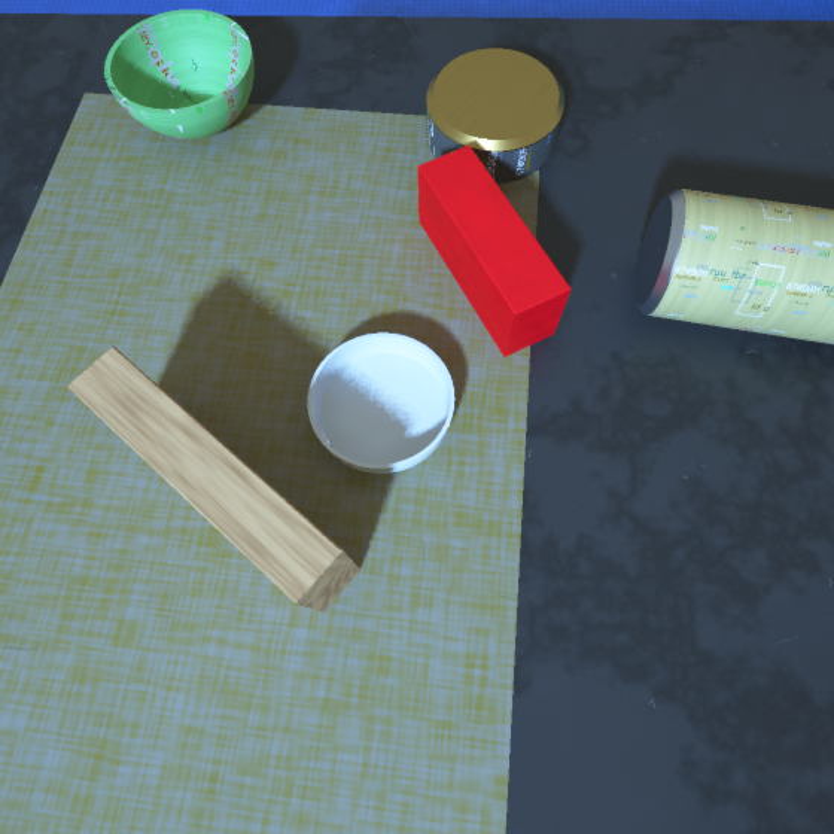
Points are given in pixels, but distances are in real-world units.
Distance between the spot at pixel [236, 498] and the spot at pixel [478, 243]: 17.5 cm
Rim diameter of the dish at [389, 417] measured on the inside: 7.2 cm
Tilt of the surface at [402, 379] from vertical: 90°
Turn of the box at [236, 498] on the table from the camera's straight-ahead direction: 47°
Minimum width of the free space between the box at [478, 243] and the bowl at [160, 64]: 12.9 cm
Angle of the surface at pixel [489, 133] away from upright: 88°
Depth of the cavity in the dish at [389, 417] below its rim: 1.6 cm
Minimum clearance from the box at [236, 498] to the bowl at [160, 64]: 16.6 cm
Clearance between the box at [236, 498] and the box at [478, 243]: 13.9 cm
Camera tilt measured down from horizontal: 69°
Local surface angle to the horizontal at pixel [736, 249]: 27°
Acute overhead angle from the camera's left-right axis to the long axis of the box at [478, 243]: 63°
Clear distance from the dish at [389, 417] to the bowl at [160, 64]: 17.1 cm
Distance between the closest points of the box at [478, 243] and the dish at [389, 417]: 3.7 cm
